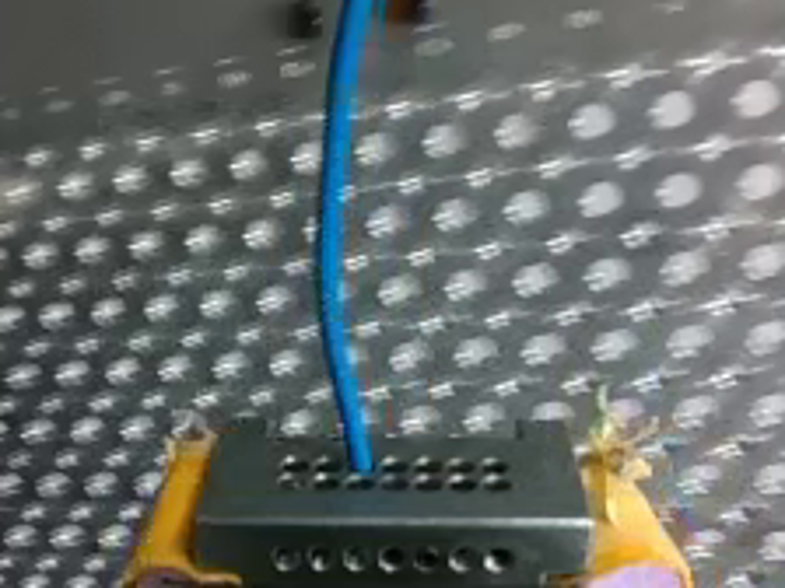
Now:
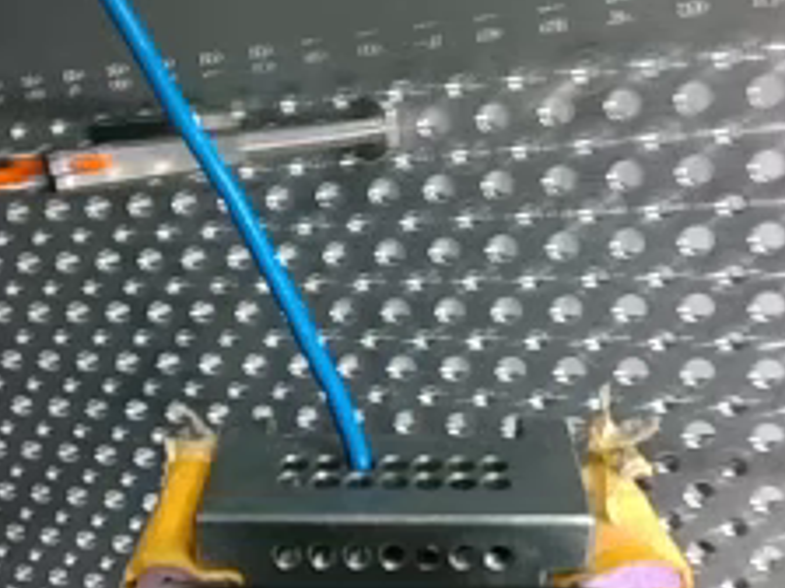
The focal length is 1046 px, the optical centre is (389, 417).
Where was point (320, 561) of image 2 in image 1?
moved
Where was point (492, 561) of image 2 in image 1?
moved
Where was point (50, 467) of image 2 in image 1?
out of view
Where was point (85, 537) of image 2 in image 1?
out of view
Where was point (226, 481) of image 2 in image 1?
on the gripper
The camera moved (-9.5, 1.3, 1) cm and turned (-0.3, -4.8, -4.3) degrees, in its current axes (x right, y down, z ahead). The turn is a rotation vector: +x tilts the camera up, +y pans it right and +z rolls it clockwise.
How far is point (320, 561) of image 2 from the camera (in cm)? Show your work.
Same point in image 1: it moved, so can't triangulate
Depth ≈ 12.0 cm
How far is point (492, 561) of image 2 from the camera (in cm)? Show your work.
Same point in image 1: it moved, so can't triangulate
Depth ≈ 11.8 cm
